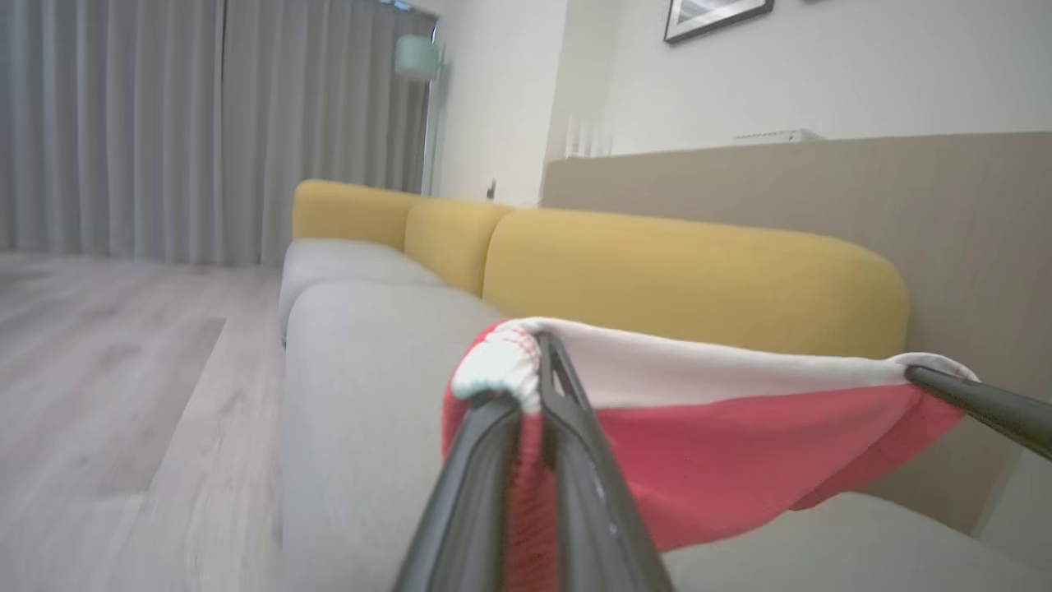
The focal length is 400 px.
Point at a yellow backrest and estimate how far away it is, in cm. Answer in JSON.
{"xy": [776, 290], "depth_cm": 60.6}
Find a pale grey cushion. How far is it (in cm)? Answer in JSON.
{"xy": [312, 268], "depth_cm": 144.2}
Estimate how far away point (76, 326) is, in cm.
143.1
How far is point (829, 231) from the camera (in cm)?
80.2
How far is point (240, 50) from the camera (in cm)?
261.3
